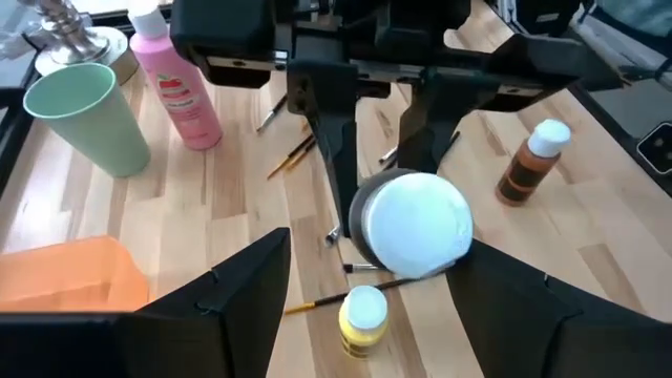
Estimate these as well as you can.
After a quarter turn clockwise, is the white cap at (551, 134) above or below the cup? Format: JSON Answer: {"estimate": "below"}
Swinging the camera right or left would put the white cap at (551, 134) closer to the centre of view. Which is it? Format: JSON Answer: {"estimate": "right"}
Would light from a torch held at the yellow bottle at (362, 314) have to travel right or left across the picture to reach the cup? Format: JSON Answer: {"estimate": "left"}
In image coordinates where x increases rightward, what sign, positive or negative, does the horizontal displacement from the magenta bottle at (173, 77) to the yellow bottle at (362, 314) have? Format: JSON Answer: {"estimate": "positive"}
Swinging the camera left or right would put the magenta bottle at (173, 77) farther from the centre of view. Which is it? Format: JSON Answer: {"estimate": "right"}
